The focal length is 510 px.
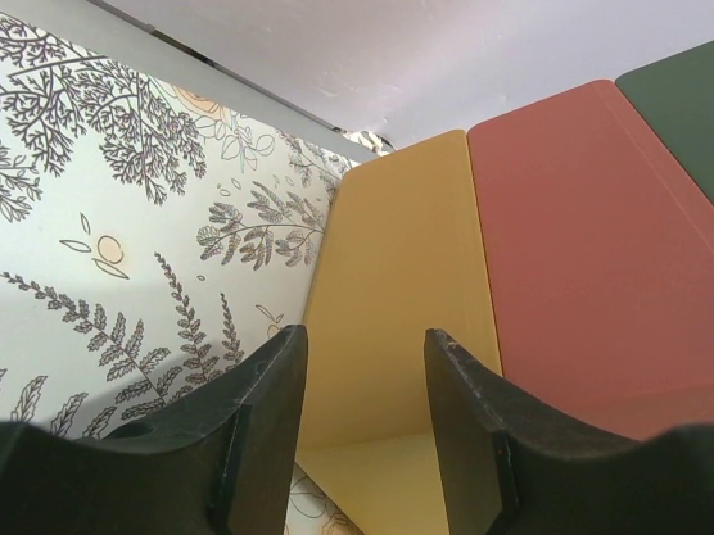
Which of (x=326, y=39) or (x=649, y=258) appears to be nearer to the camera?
(x=649, y=258)

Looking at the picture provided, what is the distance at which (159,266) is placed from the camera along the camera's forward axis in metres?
0.140

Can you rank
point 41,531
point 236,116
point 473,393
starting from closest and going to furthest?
point 41,531 < point 473,393 < point 236,116

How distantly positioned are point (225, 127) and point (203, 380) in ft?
0.324

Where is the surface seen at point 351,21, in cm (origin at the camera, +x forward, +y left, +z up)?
(24.7, 0.3, 12.0)

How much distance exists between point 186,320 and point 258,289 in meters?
0.042

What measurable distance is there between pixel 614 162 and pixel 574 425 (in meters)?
0.132

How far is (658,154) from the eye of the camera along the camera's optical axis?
171mm

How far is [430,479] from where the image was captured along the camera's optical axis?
0.500 feet

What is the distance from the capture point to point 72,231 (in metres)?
0.116

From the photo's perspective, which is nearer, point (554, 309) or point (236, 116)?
point (554, 309)

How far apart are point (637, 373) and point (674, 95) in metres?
0.122

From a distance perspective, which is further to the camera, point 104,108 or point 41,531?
point 104,108

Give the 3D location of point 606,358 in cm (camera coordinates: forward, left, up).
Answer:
(13.1, -6.6, -2.4)

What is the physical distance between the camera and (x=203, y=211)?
16.6 centimetres

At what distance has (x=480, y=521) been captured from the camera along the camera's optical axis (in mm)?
75

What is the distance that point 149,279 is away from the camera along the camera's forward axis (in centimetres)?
13.5

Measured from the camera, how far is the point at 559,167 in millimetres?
189

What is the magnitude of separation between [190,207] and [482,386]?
0.353 ft

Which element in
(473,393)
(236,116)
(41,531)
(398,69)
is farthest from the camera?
(398,69)

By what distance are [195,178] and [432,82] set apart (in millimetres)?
245

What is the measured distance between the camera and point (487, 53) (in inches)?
13.54

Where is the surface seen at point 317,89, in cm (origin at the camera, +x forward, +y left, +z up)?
(29.5, 2.3, 10.4)
